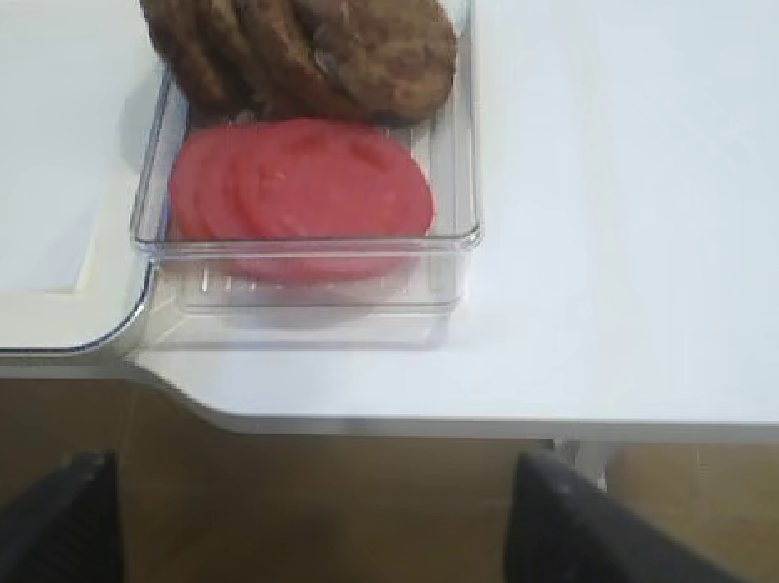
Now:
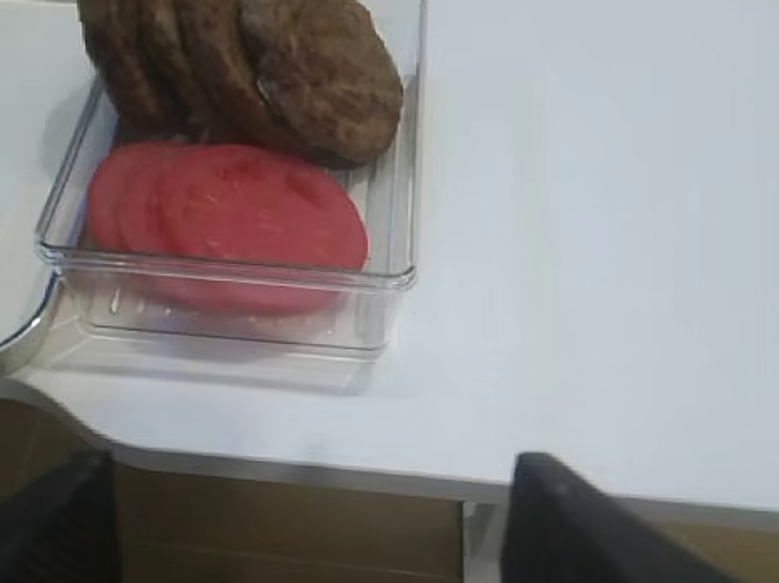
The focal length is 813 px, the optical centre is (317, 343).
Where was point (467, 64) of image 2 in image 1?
[520, 0]
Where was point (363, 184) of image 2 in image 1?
[424, 140]
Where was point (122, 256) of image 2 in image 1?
[207, 243]
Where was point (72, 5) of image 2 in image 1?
[134, 0]
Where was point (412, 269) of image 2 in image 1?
[477, 227]
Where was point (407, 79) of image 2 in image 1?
[459, 26]
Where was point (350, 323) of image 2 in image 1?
[423, 280]
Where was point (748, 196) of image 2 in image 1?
out of view
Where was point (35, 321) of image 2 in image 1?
[139, 309]
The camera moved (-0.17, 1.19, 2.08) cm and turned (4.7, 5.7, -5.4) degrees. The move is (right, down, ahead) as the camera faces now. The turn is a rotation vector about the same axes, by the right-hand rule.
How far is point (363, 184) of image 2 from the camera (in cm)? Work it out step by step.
Match in image 1: (424, 140)
Lens distortion: small
With the camera's turn undone = (424, 140) rotated by (-4.7, -5.7, 5.4) degrees = (357, 218)
Parallax in y = 218 − 184 = 34 px
Pixels from centre = 218 − 343 = -125 px
Depth = (focal length × move down − pixels from centre × move ahead) / parallax = (813 × 1.19 − (-125) × 2.08) / 34 = (967.47 − (-260)) / 34 = 1227.47 / 34 = 36.1 cm
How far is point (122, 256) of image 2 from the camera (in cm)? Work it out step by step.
Match in image 1: (207, 243)
Lens distortion: small
With the camera's turn undone = (207, 243) rotated by (-4.7, -5.7, 5.4) degrees = (131, 295)
Parallax in y = 295 − 256 = 39 px
Pixels from centre = 295 − 343 = -48 px
Depth = (focal length × move down − pixels from centre × move ahead) / parallax = (813 × 1.19 − (-48) × 2.08) / 39 = (967.47 − (-99.84)) / 39 = 1067.31 / 39 = 27.4 cm
